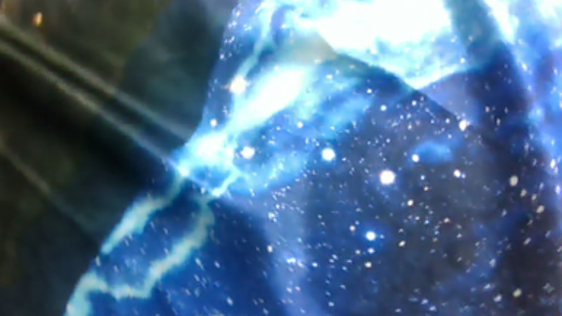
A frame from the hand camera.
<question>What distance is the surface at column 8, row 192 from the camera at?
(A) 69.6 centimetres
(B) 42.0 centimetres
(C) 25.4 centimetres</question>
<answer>B</answer>
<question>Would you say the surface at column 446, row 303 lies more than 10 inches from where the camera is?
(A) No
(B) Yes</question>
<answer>B</answer>
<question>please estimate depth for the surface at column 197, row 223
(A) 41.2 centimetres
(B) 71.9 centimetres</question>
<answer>A</answer>
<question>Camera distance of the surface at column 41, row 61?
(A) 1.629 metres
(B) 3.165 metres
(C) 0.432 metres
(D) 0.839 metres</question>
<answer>C</answer>
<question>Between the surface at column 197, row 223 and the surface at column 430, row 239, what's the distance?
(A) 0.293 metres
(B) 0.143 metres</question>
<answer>B</answer>
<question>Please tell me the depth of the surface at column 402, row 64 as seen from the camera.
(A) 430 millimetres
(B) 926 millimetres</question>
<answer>A</answer>
